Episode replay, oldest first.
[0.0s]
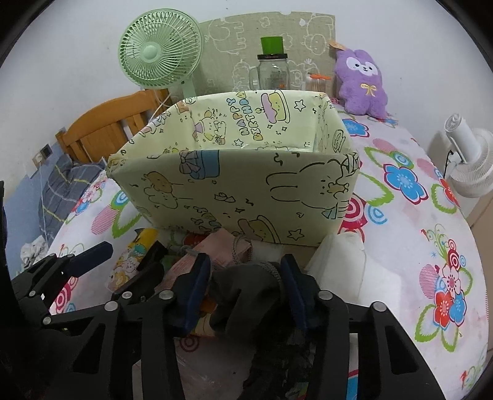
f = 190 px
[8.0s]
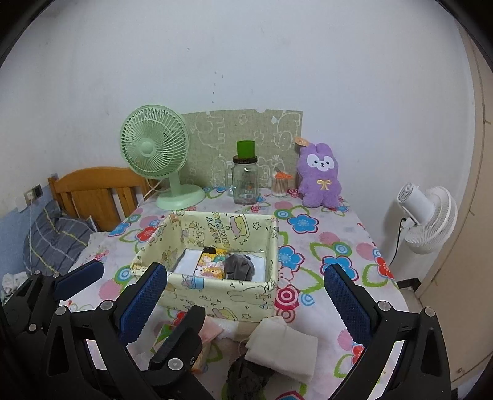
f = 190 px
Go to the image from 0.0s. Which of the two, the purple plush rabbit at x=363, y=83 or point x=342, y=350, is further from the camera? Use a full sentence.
For the purple plush rabbit at x=363, y=83 versus point x=342, y=350, the deeper object is the purple plush rabbit at x=363, y=83.

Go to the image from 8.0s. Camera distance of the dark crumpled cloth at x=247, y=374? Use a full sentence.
From where the picture was taken, the dark crumpled cloth at x=247, y=374 is about 151 mm away.

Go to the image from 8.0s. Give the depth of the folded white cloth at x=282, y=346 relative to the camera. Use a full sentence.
From where the picture was taken, the folded white cloth at x=282, y=346 is about 178 mm away.

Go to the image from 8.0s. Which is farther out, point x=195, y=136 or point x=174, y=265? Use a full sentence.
When point x=195, y=136 and point x=174, y=265 are compared by camera distance, the farther is point x=195, y=136.

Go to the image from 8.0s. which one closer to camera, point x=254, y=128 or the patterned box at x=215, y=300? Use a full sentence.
In the comparison between point x=254, y=128 and the patterned box at x=215, y=300, the closer to the camera is the patterned box at x=215, y=300.

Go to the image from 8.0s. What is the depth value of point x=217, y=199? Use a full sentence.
The distance between the lens and point x=217, y=199 is 621 mm.

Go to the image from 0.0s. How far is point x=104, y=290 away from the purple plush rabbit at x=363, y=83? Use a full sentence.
The estimated distance from the purple plush rabbit at x=363, y=83 to point x=104, y=290 is 614 mm.

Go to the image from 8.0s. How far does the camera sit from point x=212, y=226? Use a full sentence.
In camera coordinates, point x=212, y=226 has a depth of 343 mm.

